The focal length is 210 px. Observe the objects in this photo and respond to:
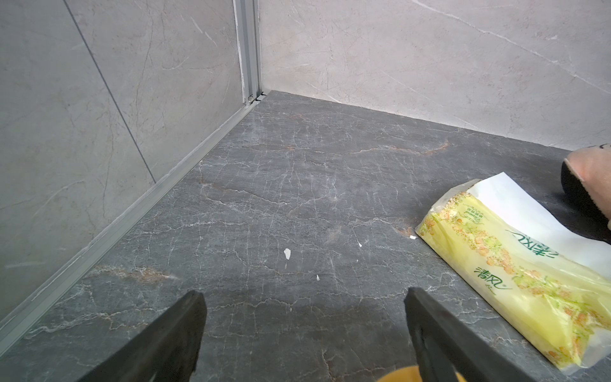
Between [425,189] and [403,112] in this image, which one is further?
[403,112]

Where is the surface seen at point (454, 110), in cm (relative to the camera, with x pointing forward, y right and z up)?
(40.8, 28.5, 12.7)

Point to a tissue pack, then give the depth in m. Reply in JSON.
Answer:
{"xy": [512, 264], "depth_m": 0.159}

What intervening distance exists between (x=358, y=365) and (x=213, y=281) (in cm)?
12.2

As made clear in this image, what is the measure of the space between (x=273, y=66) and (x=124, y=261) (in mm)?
408

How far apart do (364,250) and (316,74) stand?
356 mm

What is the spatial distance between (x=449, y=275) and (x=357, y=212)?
0.097 metres

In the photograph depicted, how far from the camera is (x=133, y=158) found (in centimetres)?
27.0

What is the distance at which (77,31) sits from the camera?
19.4 centimetres

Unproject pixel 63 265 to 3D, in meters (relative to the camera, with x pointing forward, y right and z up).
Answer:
(0.222, -0.251, -0.081)

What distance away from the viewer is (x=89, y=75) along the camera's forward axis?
0.687 feet

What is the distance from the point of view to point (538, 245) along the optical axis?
16.5 centimetres

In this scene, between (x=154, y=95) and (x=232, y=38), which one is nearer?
(x=154, y=95)

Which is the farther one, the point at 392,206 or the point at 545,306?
the point at 392,206

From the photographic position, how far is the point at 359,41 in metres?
0.386

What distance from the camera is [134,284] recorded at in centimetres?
16.9

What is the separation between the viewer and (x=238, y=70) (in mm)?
440

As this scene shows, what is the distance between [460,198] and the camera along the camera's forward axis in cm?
19.8
